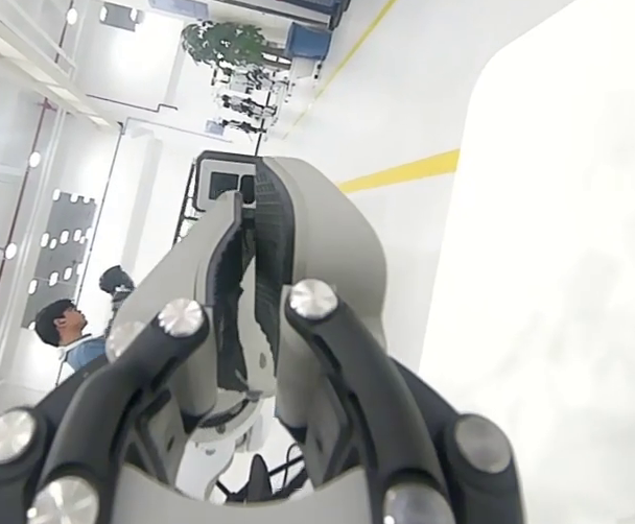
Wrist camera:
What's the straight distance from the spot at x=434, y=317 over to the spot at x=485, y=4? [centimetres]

Straight line: 203.0 centimetres.

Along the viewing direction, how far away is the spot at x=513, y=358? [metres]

It's roughly 0.399 metres from the lens.

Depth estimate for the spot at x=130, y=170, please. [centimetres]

723.8 centimetres from the camera.

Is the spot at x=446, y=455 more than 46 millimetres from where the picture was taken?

yes

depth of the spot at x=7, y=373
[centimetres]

That's 717.9 centimetres.

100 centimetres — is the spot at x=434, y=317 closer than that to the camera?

yes

